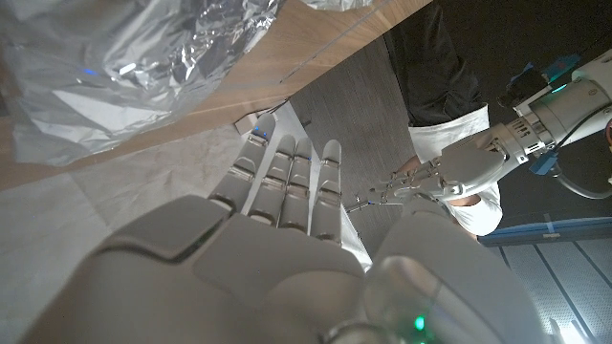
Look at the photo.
- Does the spot at pixel (555, 268) or the spot at pixel (425, 117) sit farther from the camera?
- the spot at pixel (555, 268)
- Of the spot at pixel (344, 162) and the spot at pixel (433, 57), which lies nearer to the camera?
- the spot at pixel (433, 57)
- what is distance of the spot at pixel (268, 106) to the camera
A rough figure will do.
- about 0.73 metres
- Which would the camera see as farther away: the spot at pixel (111, 156) or the spot at pixel (473, 21)?
- the spot at pixel (473, 21)
